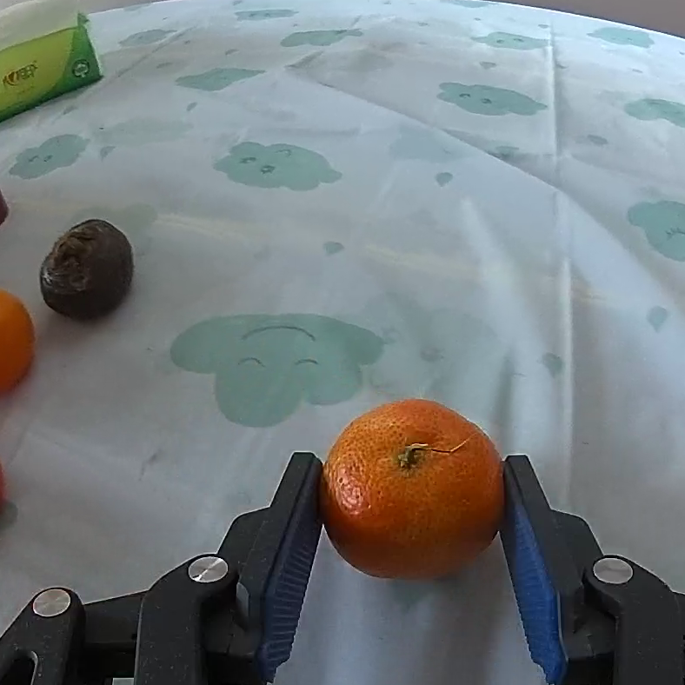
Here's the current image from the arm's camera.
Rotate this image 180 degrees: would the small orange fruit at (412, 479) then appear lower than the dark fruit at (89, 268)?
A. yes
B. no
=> B.
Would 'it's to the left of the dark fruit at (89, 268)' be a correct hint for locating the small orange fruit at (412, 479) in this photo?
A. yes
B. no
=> B.
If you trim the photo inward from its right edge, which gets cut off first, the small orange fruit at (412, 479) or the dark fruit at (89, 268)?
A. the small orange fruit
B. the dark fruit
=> A.
